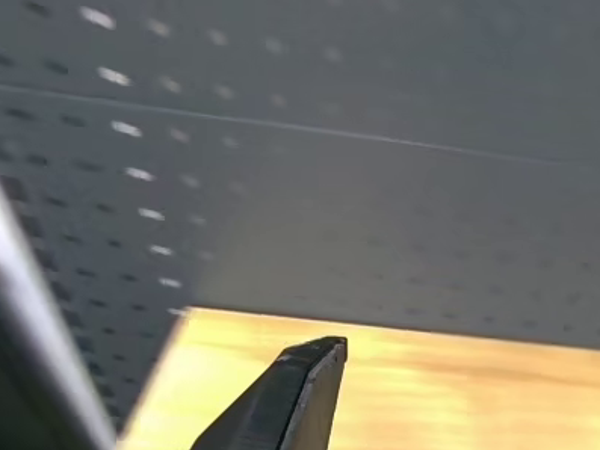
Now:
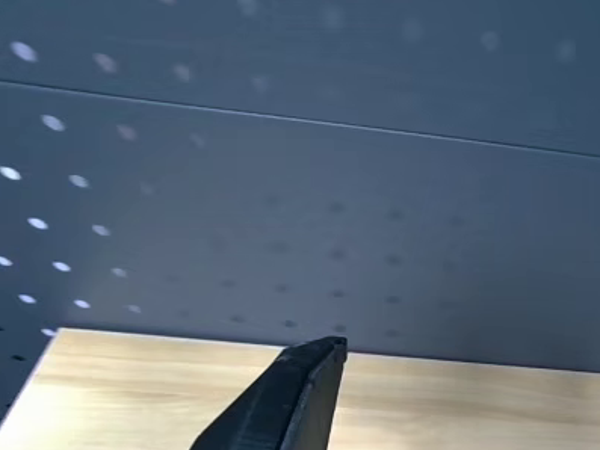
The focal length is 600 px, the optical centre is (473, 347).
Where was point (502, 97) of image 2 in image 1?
[553, 132]
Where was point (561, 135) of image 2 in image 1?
[592, 158]
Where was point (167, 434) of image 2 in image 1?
hidden
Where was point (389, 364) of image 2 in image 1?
[455, 341]
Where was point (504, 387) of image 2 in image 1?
[545, 359]
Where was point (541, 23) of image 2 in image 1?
[581, 83]
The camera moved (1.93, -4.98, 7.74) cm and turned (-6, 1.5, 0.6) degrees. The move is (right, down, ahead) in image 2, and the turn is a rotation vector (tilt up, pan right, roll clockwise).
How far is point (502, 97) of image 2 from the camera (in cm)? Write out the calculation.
In image 1: (553, 132)
Lens distortion: small
With the camera's turn undone = (553, 132) rotated by (6, -1.5, -0.6) degrees = (538, 58)
Shift in y = 58 − 97 = -39 px
Pixels from centre = 58 − 347 = -289 px
Depth = (focal length × move down − pixels from centre × move ahead) ÷ shift = (600 × (-4.98) − (-289) × 7.74) ÷ (-39) = (-2988 − (-2236.86)) ÷ (-39) = -751.14 ÷ (-39) = 19.3 cm
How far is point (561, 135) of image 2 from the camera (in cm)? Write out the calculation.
In image 1: (592, 158)
Lens distortion: small
With the camera's turn undone = (592, 158) rotated by (6, -1.5, -0.6) degrees = (578, 86)
Shift in y = 86 − 135 = -49 px
Pixels from centre = 86 − 347 = -261 px
Depth = (focal length × move down − pixels from centre × move ahead) ÷ shift = (600 × (-4.98) − (-261) × 7.74) ÷ (-49) = (-2988 − (-2020.14)) ÷ (-49) = -967.86 ÷ (-49) = 19.8 cm
